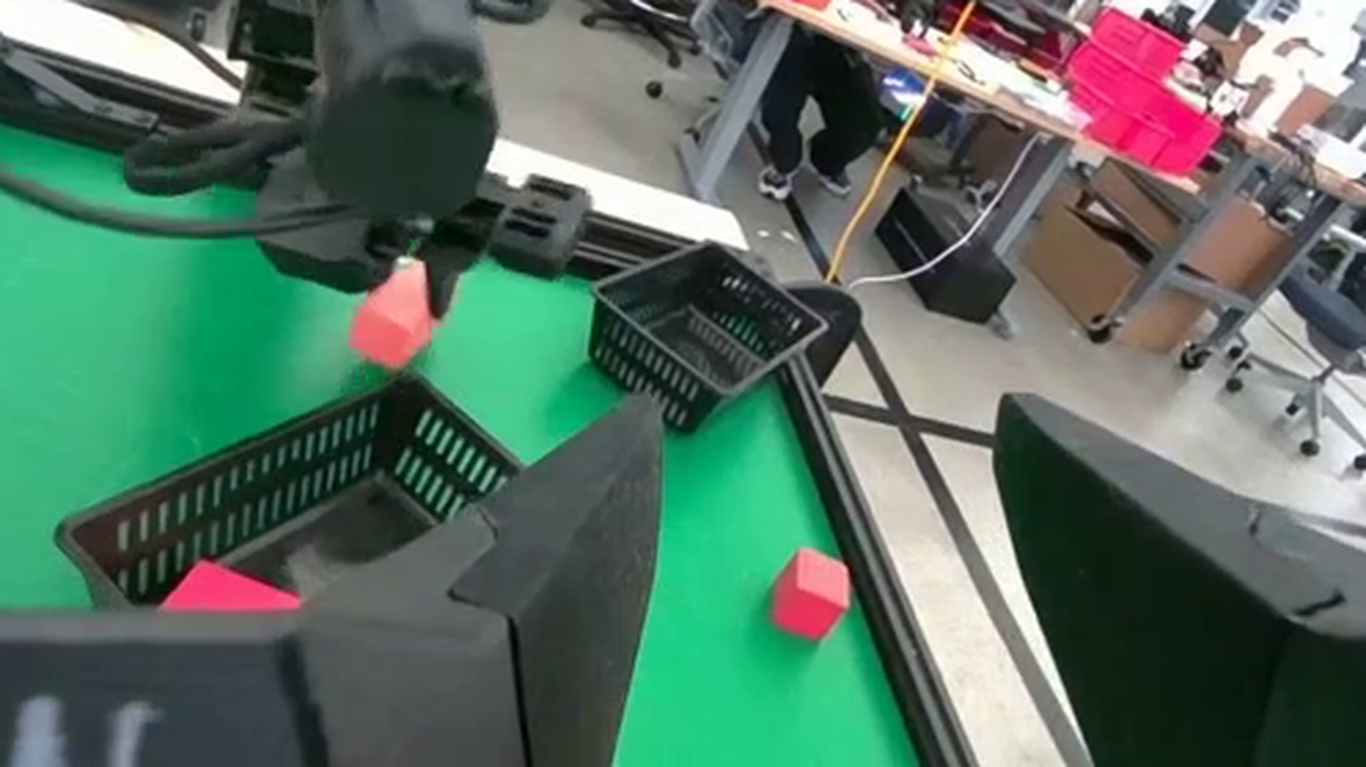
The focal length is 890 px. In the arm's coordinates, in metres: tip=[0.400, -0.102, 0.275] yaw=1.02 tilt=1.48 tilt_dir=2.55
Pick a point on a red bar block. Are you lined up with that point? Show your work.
Red bar block: at (394, 323)
Where the gripper would land if lowered straight down: below the picture
Gap right in the picture ≈ -0.107 m
Gap up in the picture ≈ 0.312 m
Picture right, in the arm's axes = (cos(yaw), sin(yaw)) = (cos(1.02), sin(1.02)) = (0.523, 0.852)
Picture up, in the arm's axes = (-sin(yaw), cos(yaw)) = (-0.852, 0.523)
Move = gap right * picture right + gap up * picture up = -0.107 * (0.523, 0.852) + 0.312 * (-0.852, 0.523) = (-0.322, 0.072) m
New position = tip + move = (0.400, -0.102) + (-0.322, 0.072) = (0.078, -0.030) m
Distance to move = sqrt((-0.322)^2 + 0.072^2) = 0.330 m
Lined up (within 0.02 m)? 0.330 >= 0.02, so no
